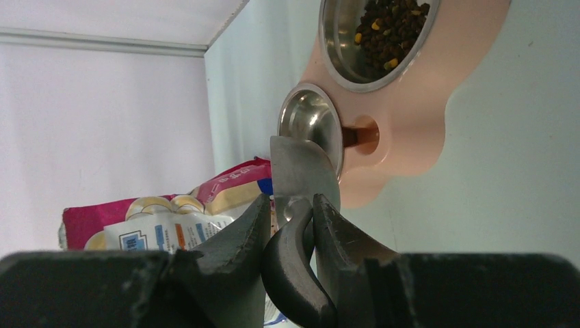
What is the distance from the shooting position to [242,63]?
0.61 metres

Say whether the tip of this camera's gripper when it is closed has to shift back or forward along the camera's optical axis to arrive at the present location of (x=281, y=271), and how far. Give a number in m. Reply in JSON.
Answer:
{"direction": "back", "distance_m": 0.056}

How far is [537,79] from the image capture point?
189mm

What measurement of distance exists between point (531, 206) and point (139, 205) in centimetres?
40.4

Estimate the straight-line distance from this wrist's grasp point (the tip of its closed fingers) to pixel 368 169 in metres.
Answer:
0.13

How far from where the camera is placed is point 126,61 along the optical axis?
30.81 inches

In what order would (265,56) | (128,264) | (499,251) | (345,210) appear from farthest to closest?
(265,56), (345,210), (499,251), (128,264)

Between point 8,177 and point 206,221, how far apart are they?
597mm

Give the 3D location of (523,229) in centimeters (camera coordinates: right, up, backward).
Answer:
(16.2, -4.6, -20.4)

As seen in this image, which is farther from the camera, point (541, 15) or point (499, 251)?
point (499, 251)

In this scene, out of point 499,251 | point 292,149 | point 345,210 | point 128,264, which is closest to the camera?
point 128,264

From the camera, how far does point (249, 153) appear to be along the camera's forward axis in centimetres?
62.1

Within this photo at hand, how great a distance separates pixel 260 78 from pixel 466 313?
54.6 centimetres

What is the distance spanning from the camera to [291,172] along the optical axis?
17.2 cm

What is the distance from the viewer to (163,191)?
84.4 cm

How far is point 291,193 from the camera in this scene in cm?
16.4

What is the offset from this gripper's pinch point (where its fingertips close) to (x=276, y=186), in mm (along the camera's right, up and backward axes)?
(-8, 5, -16)

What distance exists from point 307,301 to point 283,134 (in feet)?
1.03

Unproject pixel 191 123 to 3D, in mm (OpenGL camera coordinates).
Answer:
(-300, 122, -877)

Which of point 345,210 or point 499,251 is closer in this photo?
point 499,251

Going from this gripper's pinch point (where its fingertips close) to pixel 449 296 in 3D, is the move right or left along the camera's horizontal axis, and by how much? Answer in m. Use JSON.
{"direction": "right", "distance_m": 0.018}

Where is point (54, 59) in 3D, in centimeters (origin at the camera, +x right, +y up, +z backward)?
(-57.7, 25.3, -70.4)

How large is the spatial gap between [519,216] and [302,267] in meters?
0.19

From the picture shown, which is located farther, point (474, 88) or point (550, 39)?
point (474, 88)

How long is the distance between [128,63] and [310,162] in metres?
0.81

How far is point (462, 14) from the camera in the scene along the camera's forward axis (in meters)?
0.19

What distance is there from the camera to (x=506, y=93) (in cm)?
20.5
